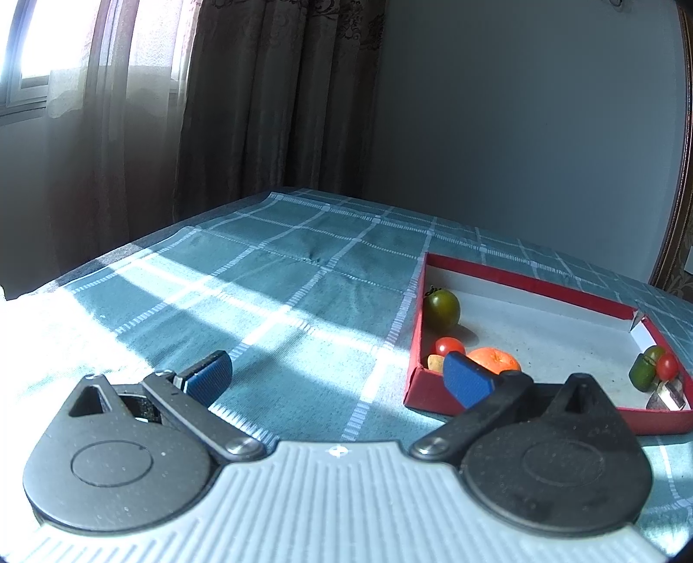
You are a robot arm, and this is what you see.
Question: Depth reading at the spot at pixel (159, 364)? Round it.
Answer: About 7 in.

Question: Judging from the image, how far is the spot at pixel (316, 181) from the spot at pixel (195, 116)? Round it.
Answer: About 18 in.

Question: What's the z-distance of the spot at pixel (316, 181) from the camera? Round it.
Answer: About 40 in.

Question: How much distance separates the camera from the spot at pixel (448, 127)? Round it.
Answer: About 43 in.

